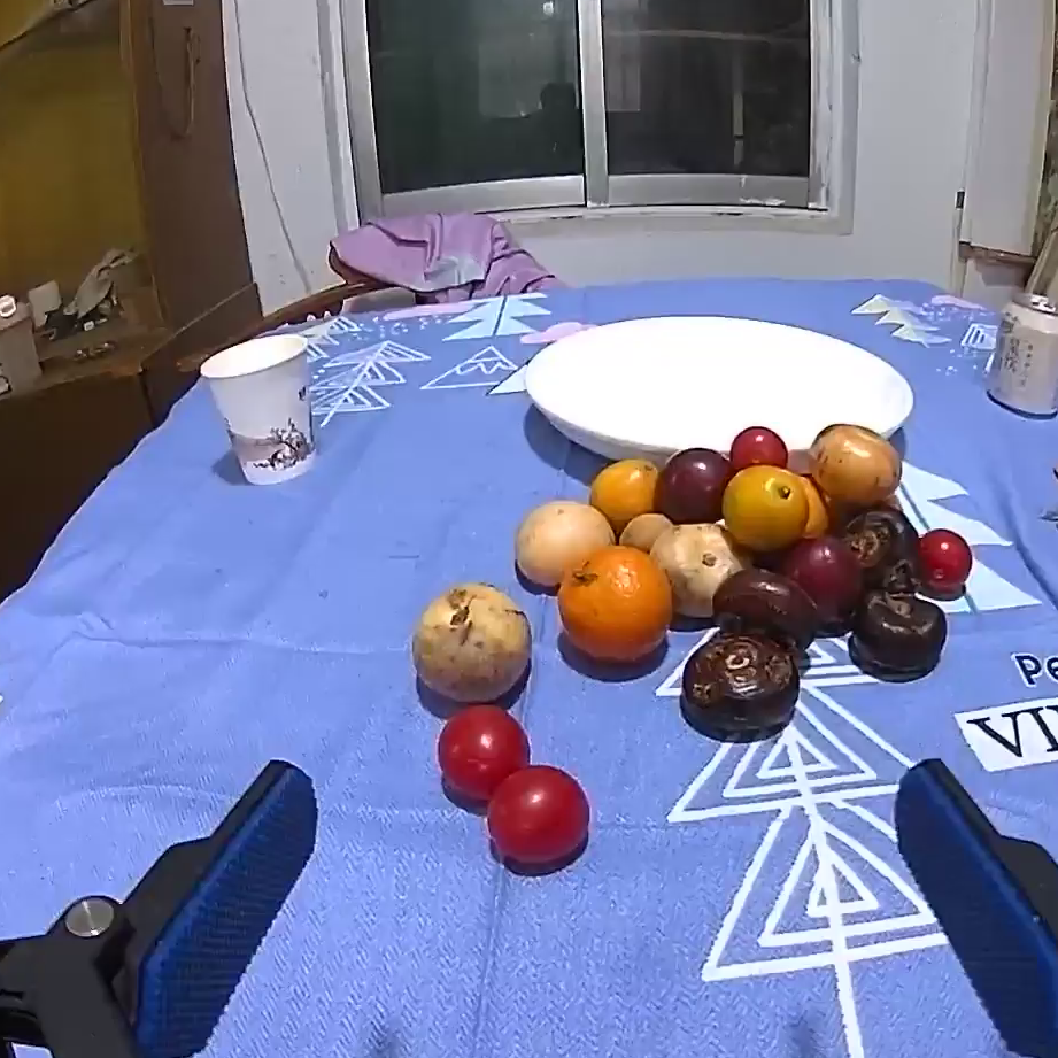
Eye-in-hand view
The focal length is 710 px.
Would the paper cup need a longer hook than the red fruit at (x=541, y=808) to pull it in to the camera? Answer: yes
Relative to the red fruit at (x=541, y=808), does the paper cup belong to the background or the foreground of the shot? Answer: the background
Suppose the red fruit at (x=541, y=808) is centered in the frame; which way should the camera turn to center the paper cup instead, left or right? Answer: left
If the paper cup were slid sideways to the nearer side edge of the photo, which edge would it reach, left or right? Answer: left
